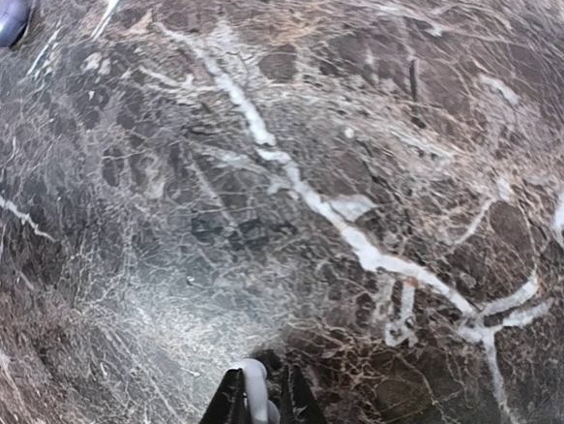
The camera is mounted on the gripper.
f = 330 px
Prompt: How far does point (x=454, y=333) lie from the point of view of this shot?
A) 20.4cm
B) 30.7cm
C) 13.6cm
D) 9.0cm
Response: D

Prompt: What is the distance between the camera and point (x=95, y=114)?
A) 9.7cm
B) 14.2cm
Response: B

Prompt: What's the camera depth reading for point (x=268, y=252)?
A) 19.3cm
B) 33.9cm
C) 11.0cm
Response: C

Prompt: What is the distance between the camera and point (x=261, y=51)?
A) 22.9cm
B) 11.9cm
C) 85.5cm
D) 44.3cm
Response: B

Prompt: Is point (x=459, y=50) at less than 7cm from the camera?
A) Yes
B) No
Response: B

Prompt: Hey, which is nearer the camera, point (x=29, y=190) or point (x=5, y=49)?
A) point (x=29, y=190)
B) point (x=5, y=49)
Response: A

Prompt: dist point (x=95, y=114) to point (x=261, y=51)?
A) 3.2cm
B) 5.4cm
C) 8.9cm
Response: C

